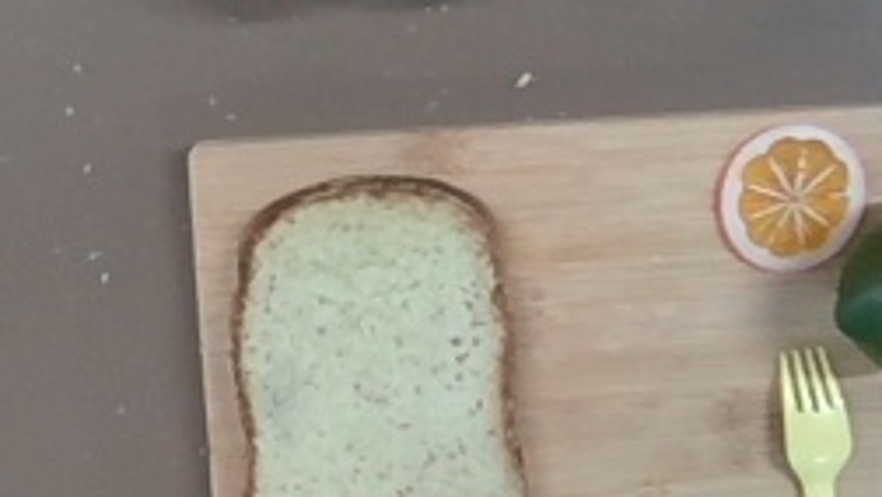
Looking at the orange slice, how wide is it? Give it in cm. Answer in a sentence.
The width of the orange slice is 5.7 centimeters.
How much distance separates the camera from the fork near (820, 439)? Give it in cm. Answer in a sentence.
The fork near (820, 439) lies at roughly 53.6 centimeters from the camera.
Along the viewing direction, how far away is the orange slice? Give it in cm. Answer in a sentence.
The orange slice appears at a camera distance of 52.3 centimeters.
